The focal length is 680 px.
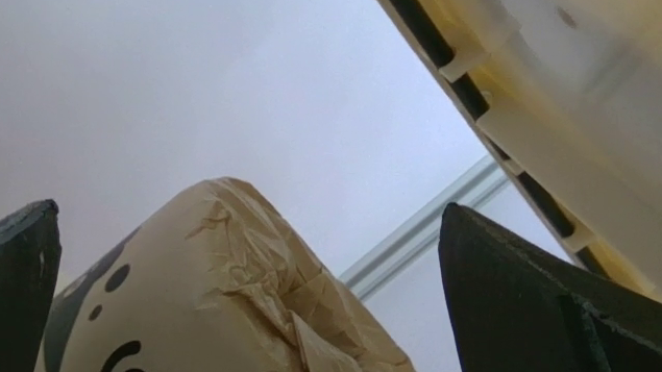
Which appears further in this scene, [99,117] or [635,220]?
[99,117]

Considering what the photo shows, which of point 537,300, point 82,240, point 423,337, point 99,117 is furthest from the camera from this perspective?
point 423,337

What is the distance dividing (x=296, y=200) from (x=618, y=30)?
1.555 feet

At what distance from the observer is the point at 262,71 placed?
1.518ft

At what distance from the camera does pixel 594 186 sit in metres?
0.26

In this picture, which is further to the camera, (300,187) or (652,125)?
(300,187)

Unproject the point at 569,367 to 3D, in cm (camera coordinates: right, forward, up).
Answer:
(3.1, 9.5, -2.4)

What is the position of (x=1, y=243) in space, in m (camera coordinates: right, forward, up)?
(-0.056, 0.109, -0.010)

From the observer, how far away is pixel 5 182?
416 millimetres

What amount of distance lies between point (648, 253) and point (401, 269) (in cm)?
52.3

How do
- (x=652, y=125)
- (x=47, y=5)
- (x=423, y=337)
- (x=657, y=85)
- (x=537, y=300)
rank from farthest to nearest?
1. (x=423, y=337)
2. (x=47, y=5)
3. (x=652, y=125)
4. (x=657, y=85)
5. (x=537, y=300)

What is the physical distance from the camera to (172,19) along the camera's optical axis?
389mm

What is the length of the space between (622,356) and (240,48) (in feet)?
1.25

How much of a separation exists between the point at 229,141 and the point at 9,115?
0.544 feet

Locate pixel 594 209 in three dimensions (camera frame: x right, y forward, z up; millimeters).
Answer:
(93, 256, -8)

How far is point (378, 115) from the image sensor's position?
0.58 metres

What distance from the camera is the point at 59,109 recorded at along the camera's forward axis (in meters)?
0.40

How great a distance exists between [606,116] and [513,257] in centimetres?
10.5

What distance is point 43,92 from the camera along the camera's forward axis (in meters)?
0.38

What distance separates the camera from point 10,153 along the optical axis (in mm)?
402

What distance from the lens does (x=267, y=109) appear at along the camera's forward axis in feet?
1.63

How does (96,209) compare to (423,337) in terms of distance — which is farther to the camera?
(423,337)

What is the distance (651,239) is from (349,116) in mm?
339
